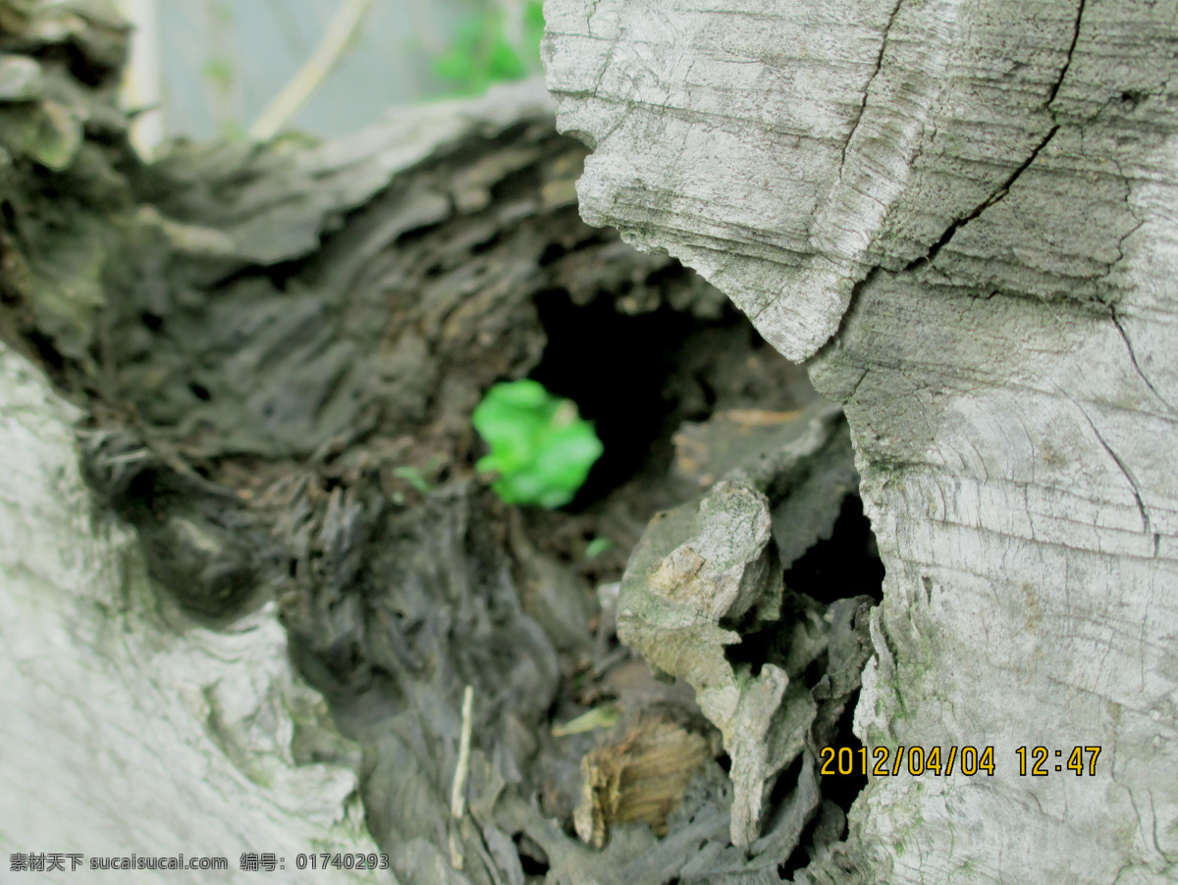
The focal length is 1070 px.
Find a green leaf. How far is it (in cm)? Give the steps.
Position in the image: (535, 443)
Opposite edges: (493, 388), (572, 496)
Span in the image = √((572 - 493)² + (496 - 388)²) = 134 px
Physical span ≈ 5.2 cm
Depth = focal length × physical span / span in the image = 1070 × 5.2 / 134 = 41.5 cm
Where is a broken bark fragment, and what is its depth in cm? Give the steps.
Position in the image: (738, 598)
Opposite edges: (731, 838), (760, 422)
Span in the image = √((760 - 731)² + (838 - 422)²) = 417 px
Physical span ≈ 10.6 cm
Depth = focal length × physical span / span in the image = 1070 × 10.6 / 417 = 27.2 cm
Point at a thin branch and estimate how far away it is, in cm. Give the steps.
Position in the image: (461, 777)
Opposite edges: (455, 868), (469, 685)
Span in the image = √((469 - 455)² + (868 - 685)²) = 184 px
Physical span ≈ 5.4 cm
Depth = focal length × physical span / span in the image = 1070 × 5.4 / 184 = 31.4 cm
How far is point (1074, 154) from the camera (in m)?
0.212
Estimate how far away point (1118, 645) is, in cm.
22.6
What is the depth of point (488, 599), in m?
0.365
